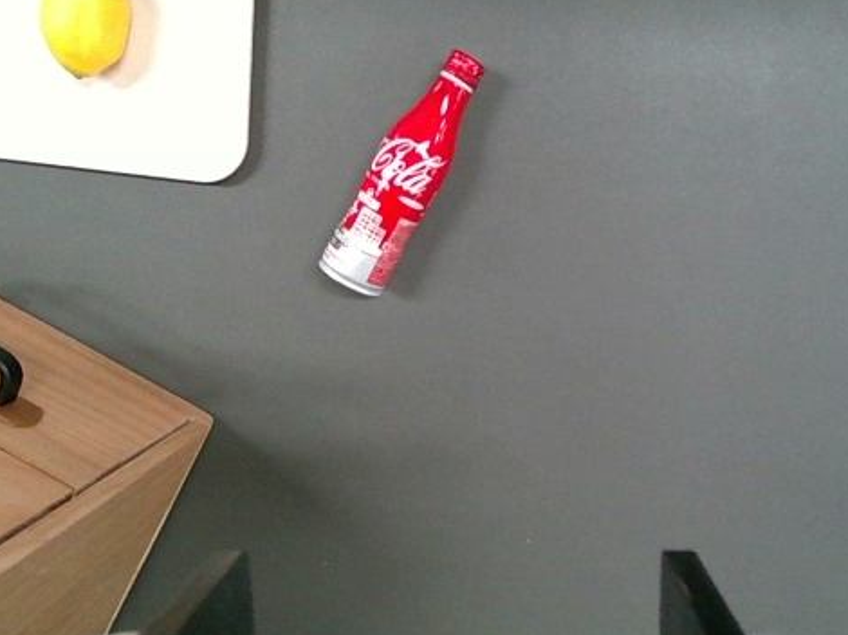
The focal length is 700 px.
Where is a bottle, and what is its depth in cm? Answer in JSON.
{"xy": [405, 175], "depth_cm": 48.6}
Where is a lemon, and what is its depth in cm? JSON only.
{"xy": [83, 17], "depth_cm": 48.1}
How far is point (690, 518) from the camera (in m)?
0.59
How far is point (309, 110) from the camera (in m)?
0.54
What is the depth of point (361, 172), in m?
0.54
